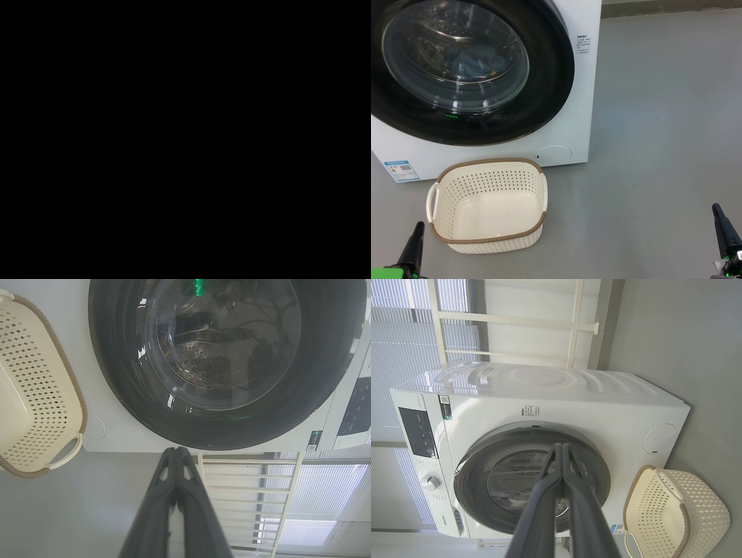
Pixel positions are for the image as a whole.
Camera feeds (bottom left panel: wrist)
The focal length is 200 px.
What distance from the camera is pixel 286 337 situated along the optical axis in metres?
0.377

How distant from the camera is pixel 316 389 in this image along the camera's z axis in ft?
1.250

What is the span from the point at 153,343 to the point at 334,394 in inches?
15.33

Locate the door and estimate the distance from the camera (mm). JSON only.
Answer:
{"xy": [115, 354], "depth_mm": 390}

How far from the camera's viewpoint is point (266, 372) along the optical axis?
414 mm

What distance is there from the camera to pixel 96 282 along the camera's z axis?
1.075ft

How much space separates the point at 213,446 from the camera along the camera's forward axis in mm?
482

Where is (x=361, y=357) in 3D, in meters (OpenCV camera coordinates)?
(0.331, -0.114, 0.377)

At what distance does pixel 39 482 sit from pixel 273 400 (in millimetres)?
579

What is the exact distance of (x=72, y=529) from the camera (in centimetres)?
58.5

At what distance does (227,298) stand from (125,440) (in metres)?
0.431

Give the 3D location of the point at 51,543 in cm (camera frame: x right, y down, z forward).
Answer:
(-34.7, 32.4, 50.7)

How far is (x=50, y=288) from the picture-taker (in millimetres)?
370

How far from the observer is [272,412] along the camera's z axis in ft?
1.408

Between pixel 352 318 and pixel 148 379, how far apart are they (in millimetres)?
361
